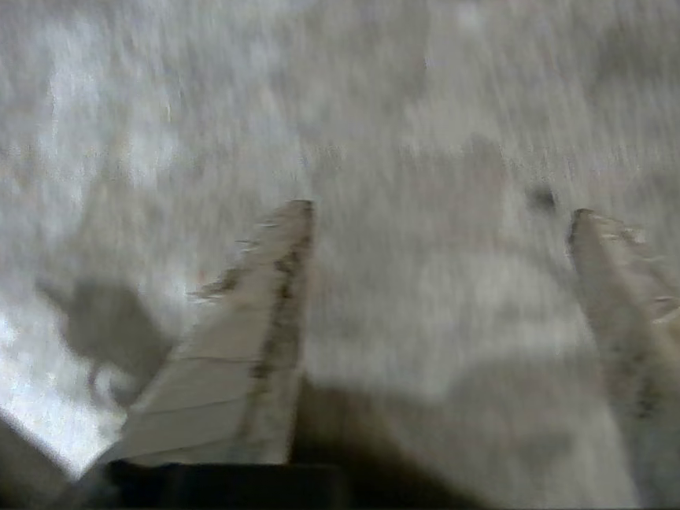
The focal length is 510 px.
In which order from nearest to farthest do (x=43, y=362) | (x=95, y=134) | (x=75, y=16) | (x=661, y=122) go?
1. (x=661, y=122)
2. (x=75, y=16)
3. (x=95, y=134)
4. (x=43, y=362)

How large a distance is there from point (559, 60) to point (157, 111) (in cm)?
21.3

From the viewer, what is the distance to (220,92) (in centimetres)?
26.8

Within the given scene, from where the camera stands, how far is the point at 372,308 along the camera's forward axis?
321 millimetres

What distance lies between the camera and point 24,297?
1.580ft

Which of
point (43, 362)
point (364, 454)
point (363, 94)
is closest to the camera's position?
point (363, 94)

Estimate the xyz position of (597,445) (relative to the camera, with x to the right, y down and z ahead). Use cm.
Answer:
(17.1, 12.7, 31.7)

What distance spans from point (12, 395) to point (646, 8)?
73.5 cm

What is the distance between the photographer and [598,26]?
0.181 m

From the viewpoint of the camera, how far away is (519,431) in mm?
339

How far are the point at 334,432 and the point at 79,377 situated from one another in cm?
28.8

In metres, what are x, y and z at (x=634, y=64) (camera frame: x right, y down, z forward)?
(0.114, -0.074, 0.183)

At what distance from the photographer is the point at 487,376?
12.50 inches

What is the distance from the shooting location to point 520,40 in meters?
0.195

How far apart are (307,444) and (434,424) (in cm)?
14.0

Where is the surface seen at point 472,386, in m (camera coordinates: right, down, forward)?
(0.088, 0.088, 0.329)

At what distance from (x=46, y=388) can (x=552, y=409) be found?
0.544 metres

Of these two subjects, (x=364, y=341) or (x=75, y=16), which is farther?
(x=364, y=341)

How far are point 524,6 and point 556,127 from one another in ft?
0.168

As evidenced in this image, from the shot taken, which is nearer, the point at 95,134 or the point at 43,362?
the point at 95,134

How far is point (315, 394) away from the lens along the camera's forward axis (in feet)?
1.328

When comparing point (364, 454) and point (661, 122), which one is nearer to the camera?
point (661, 122)

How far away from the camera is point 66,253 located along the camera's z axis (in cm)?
41.2
